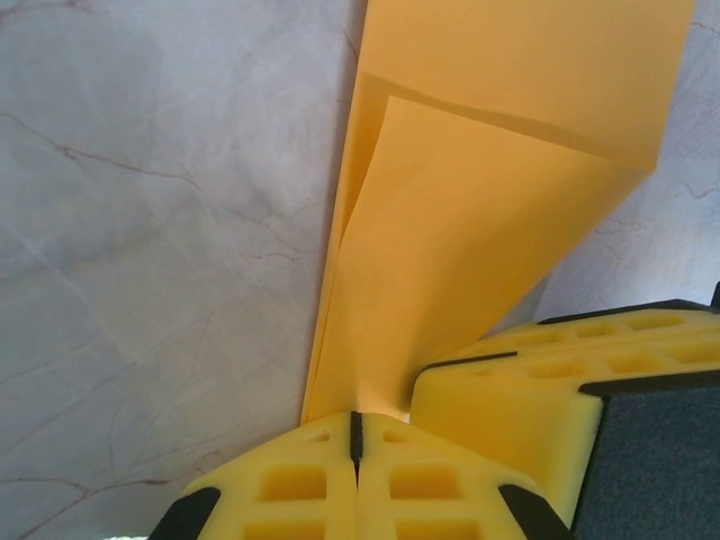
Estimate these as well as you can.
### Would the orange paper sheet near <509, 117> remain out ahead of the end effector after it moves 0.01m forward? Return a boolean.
True

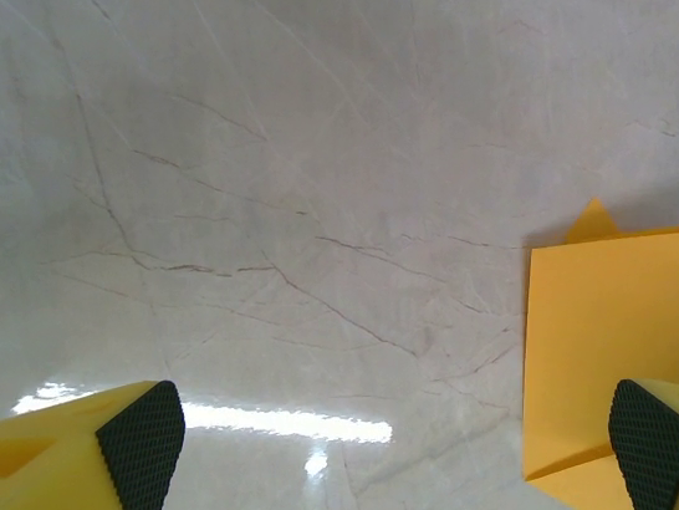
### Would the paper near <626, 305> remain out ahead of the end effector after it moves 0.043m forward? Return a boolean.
True

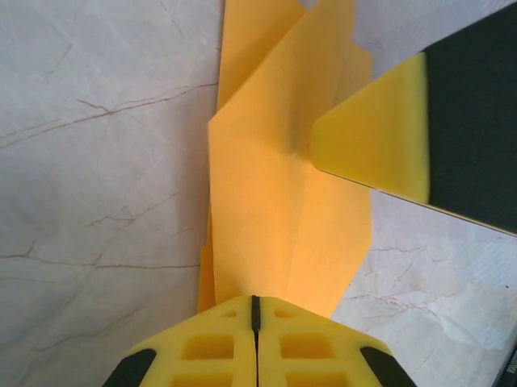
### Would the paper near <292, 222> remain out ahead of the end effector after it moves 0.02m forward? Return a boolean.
True

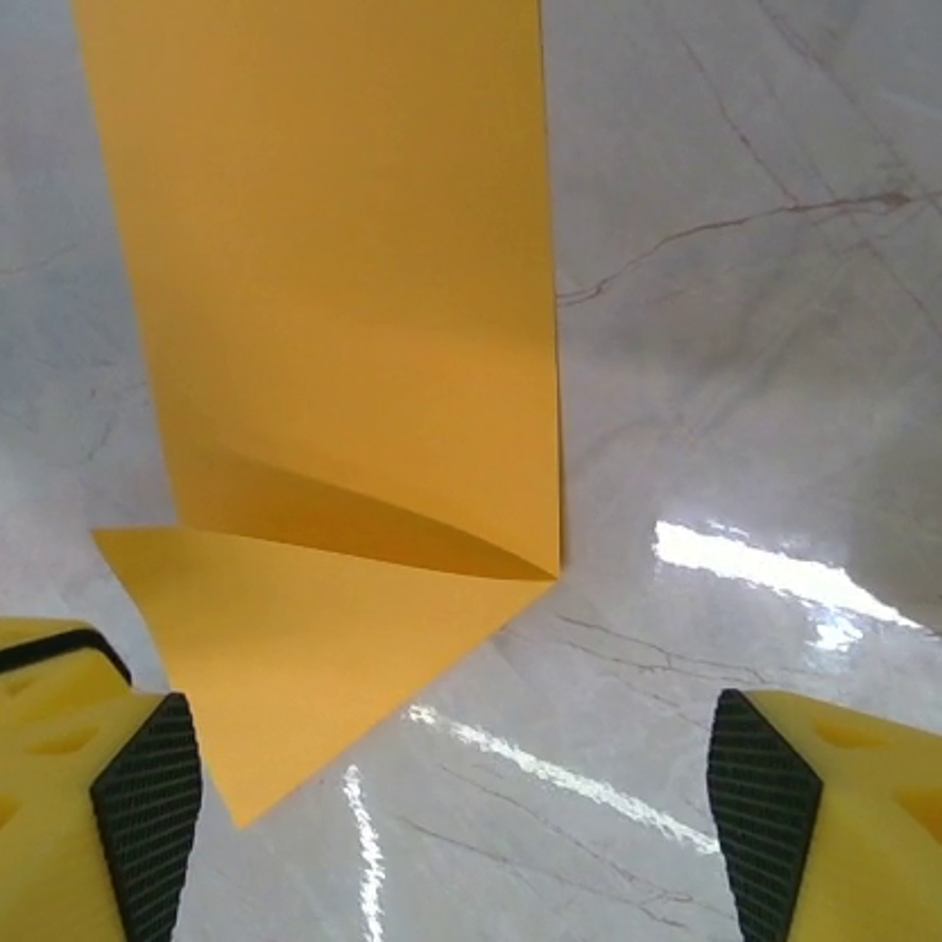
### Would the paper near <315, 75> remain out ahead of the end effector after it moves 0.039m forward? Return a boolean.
True

